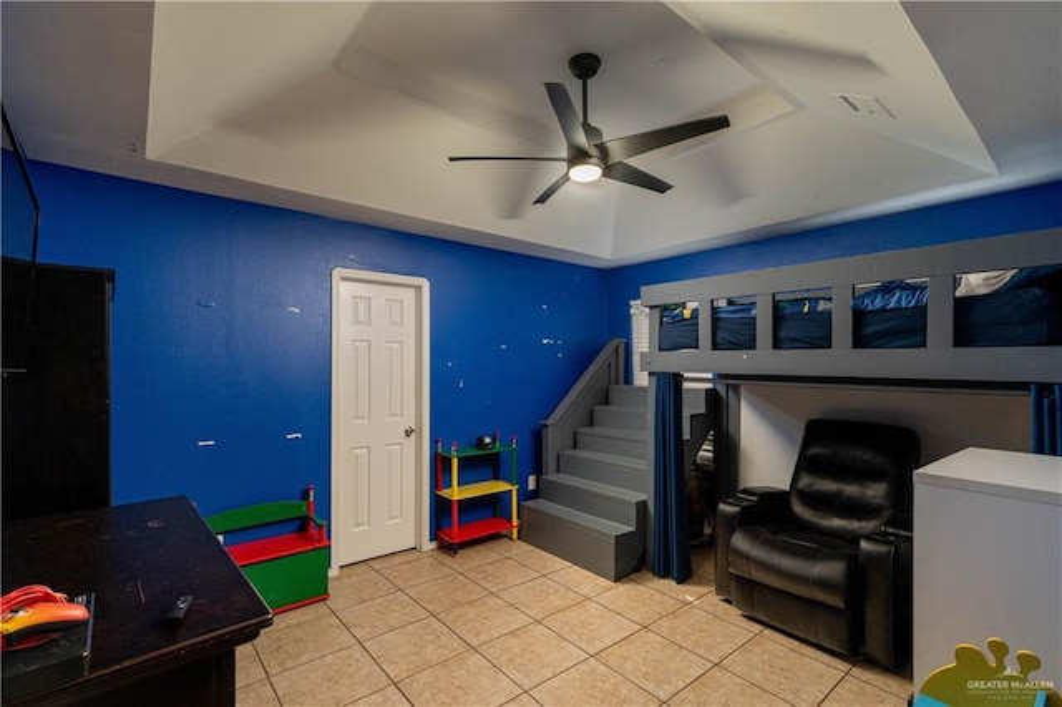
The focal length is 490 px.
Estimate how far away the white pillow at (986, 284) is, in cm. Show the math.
Edges: (957, 278), (1017, 271)
Physical size ~ 27.6 cm
Apparent size = sqrt((1017 - 957)**2 + (278 - 271)**2) = 60 px
Depth = focal length * physical size / apparent size = 490 * 27.6 / 60 = 225.4 cm
